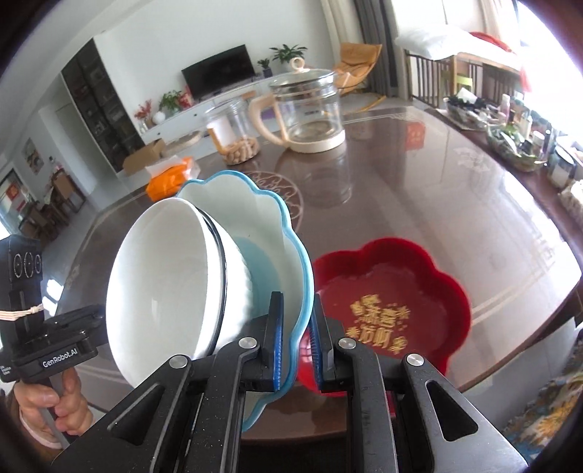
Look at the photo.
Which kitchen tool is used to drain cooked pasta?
A colander

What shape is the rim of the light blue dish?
It has a wavy, scalloped rim, like the edge of a flower.

Say the depth of pixel (x=431, y=322). Measure in millimetres.
190

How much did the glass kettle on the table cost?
Can't tell from the photo

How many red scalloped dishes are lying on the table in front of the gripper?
Just one

